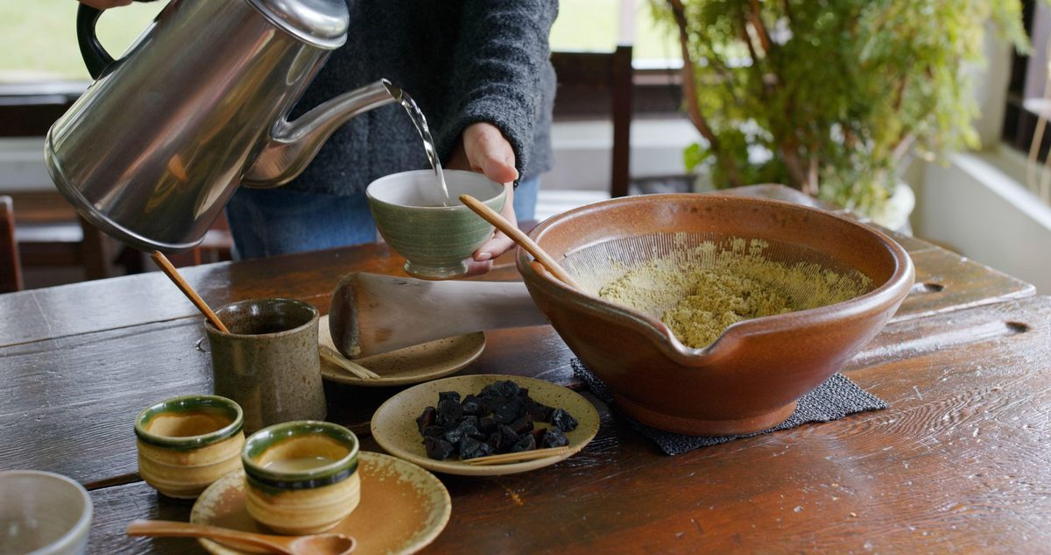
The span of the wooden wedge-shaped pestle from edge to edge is 4.8cm.
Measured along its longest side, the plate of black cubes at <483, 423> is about 15.7cm.
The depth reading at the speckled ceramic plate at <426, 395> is 100.5cm.
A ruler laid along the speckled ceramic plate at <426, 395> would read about 15.9cm.
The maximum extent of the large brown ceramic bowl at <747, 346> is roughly 24.7cm.
